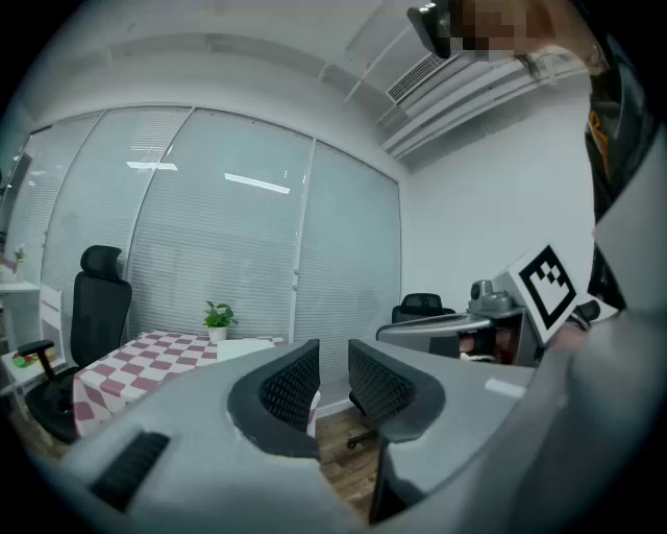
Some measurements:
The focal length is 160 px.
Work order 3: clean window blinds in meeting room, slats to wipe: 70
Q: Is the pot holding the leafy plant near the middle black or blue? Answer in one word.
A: White
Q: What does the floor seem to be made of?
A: Wood or wood-look planks
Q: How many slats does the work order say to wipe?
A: 70 slats
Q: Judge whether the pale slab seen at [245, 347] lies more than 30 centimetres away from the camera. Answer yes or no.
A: yes
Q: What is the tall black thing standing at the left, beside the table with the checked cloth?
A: An office chair
